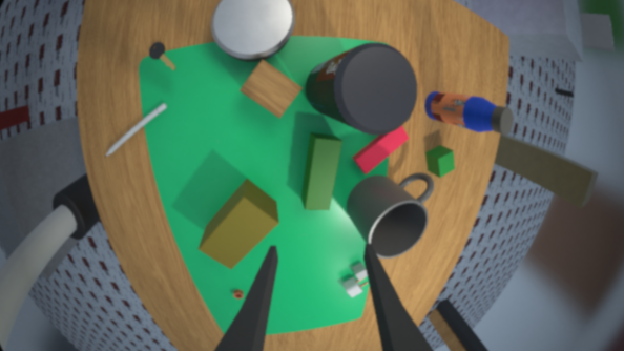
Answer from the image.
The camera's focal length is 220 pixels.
How far back from the lens is the can @ 365,88? Use centimetres. The depth is 13.4 centimeters.
How far back from the lens is the mug @ 397,221? Use centimetres. The depth is 30.7 centimeters.
How far back from the lens is the block @ 320,170? Use centimetres. The depth is 24.9 centimeters.
How far back from the lens is the spot at 314,347? Use centimetres. The depth is 46.3 centimeters.
How far back from the lens is the bottle @ 469,112? Use centimetres. The depth is 20.1 centimeters.
